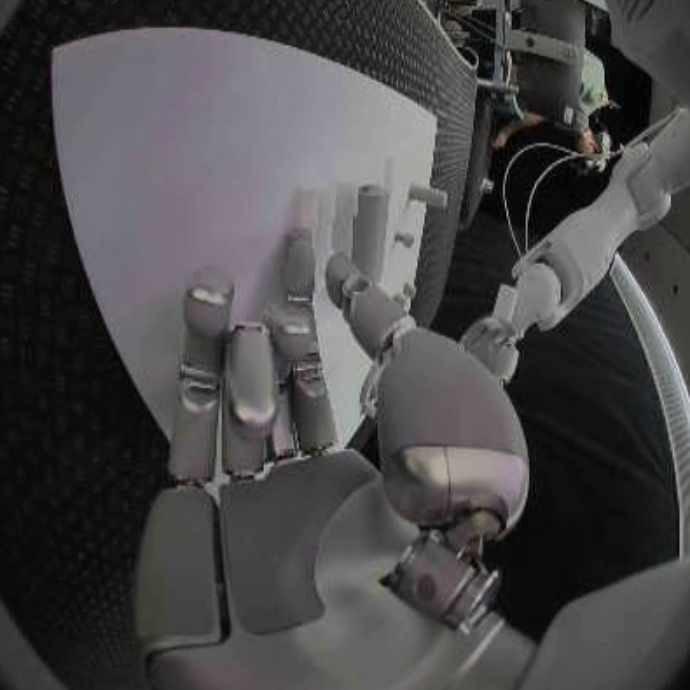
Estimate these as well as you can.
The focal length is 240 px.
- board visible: Yes
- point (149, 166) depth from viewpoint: 5.9 cm
